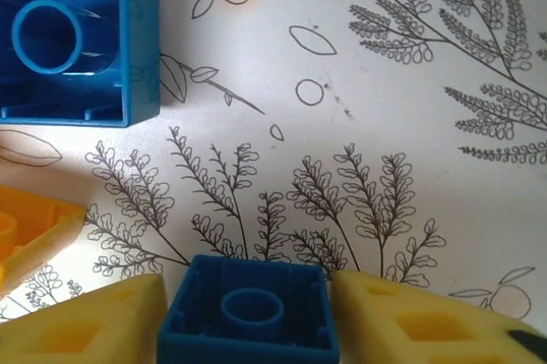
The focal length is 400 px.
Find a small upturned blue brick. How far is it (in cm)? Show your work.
Pixel: (243, 327)
Endpoints: (166, 319), (333, 319)
Span in the image = 333 - 166 = 167 px
True span ≈ 3.1 cm
Depth = focal length * true span / span in the image = 400 * 3.1 / 167 = 7.4 cm
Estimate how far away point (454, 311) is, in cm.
6.9
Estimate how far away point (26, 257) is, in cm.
7.6
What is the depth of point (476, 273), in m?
0.093
